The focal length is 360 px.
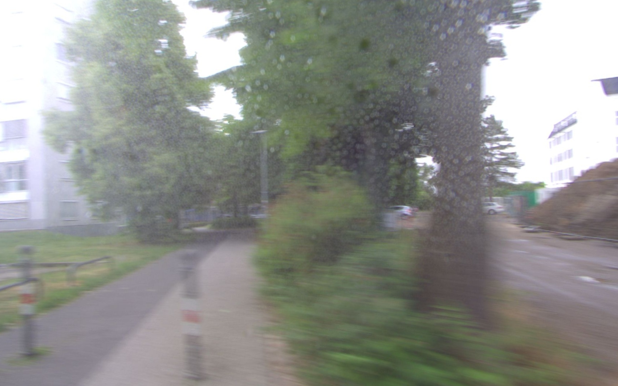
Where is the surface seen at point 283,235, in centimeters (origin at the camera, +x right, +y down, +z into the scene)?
(-42, 66, 563)

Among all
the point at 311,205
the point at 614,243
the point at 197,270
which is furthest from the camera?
the point at 614,243

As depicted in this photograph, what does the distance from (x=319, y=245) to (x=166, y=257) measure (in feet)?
28.4

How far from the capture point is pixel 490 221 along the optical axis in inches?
102

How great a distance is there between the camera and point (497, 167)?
2694mm

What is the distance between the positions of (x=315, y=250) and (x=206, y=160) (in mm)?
14663

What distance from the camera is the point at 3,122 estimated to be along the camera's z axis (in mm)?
27634

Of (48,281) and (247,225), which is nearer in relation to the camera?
(48,281)

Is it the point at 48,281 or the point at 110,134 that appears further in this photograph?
the point at 110,134

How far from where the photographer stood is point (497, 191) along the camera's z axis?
2.66 meters

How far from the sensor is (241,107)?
3.34m

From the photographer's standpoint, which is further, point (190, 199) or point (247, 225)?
point (247, 225)

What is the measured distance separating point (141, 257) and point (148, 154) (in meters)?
6.58

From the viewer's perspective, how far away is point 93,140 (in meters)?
15.3

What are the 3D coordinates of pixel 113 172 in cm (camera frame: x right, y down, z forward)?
(-844, -84, 1521)

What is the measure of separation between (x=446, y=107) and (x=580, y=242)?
41.7ft

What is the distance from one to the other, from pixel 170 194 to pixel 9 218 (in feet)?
66.7

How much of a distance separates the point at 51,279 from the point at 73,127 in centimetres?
1101

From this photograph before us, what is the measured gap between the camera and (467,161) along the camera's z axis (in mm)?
2650

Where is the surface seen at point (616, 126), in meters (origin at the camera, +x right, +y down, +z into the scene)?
(46.48, -9.71, 55.34)

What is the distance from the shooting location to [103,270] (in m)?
8.40

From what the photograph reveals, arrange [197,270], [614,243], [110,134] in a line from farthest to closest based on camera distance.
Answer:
[110,134] → [614,243] → [197,270]

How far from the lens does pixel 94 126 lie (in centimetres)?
1645
